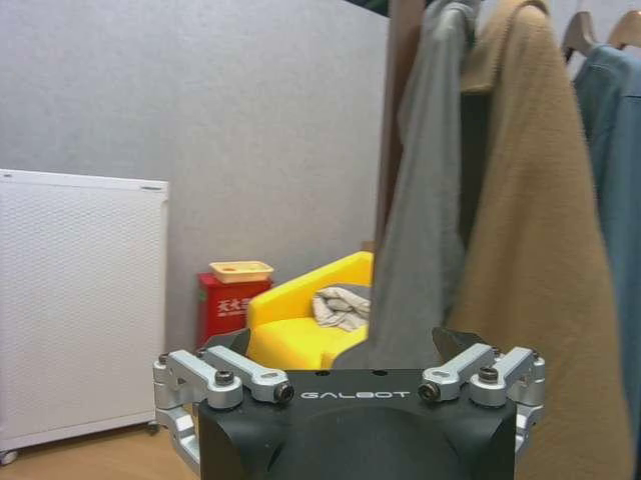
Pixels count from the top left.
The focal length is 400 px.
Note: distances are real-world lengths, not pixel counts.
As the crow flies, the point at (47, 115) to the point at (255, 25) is 1055 millimeters.
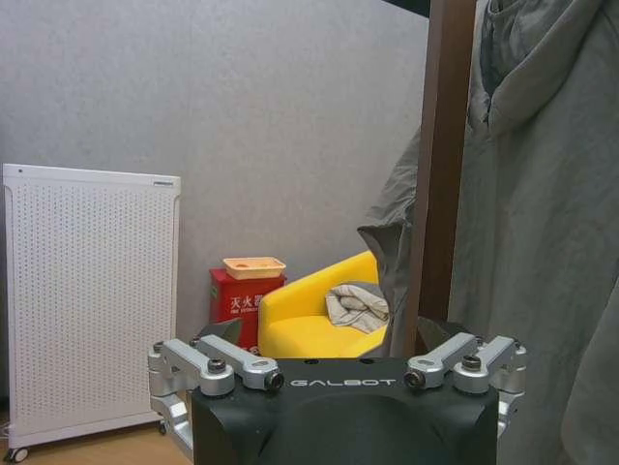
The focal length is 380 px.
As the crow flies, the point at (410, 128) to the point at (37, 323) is 2156 millimeters.
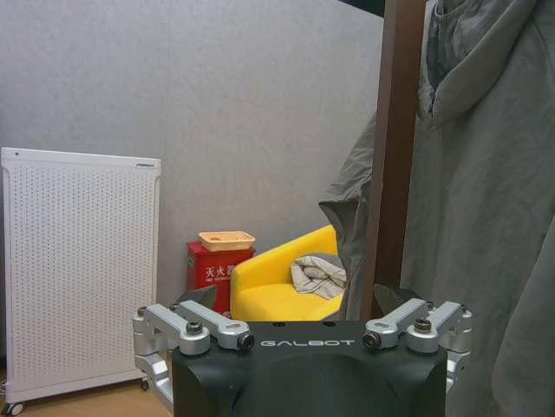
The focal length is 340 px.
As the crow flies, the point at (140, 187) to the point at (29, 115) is 596 millimeters.
